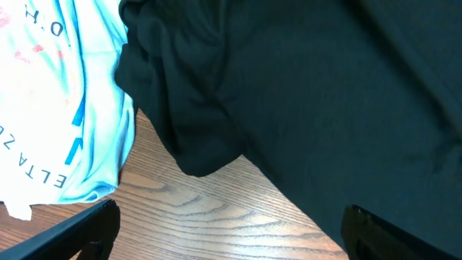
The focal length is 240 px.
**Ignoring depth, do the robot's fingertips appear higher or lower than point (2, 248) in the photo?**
In the photo, the robot's fingertips appear higher than point (2, 248).

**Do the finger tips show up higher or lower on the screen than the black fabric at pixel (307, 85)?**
In the photo, the finger tips appear lower than the black fabric at pixel (307, 85).

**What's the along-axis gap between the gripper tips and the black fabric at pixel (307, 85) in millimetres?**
Moving straight along its axis, the tool tip reaches the level of the black fabric at pixel (307, 85) after 158 millimeters.

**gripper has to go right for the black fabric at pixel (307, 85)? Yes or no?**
Yes.

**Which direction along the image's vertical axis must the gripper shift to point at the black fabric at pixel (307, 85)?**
In the wrist camera frame, the gripper points at the black fabric at pixel (307, 85) by going up.

